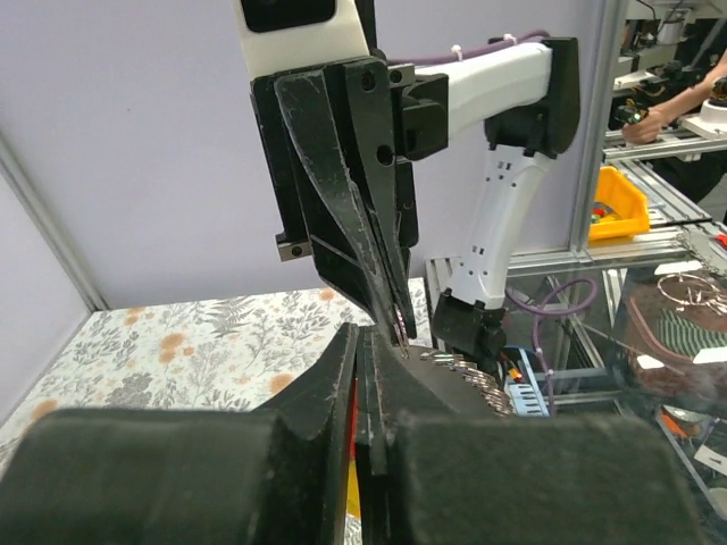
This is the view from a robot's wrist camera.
estimated depth of the spot at <280, 59>	19.4 cm
camera range to the spot at <97, 173>	80.8 cm
depth at the spot at <693, 70>	111.2 cm
the spot at <654, 418> depth	55.5 cm
the spot at <337, 43> distance to camera	19.8 cm
the spot at <554, 284> distance from lens	80.7 cm
